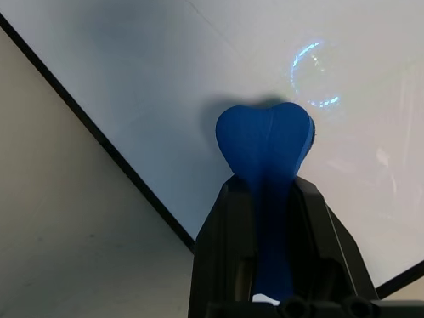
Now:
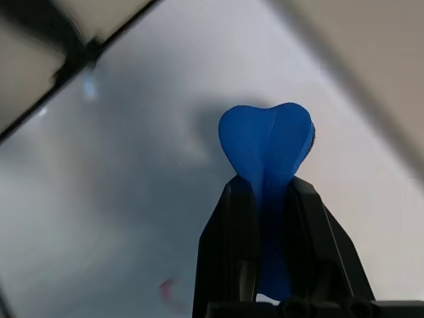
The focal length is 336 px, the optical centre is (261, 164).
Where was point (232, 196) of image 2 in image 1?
on the gripper
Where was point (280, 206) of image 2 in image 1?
moved
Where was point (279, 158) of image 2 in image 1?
moved
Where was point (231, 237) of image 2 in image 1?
on the gripper
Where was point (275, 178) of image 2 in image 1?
moved
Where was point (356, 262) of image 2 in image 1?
on the gripper
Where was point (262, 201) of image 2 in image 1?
moved
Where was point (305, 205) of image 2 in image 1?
on the gripper
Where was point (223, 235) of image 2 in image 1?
on the gripper
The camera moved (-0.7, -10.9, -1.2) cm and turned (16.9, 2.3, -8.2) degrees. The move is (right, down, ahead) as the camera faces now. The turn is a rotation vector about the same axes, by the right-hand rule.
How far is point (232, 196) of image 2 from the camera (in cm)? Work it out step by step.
Same point in image 1: it moves with the camera, so can't triangulate
Depth ~ 10.7 cm
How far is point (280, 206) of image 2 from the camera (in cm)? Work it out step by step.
Same point in image 1: it moved, so can't triangulate
Depth ~ 12.4 cm
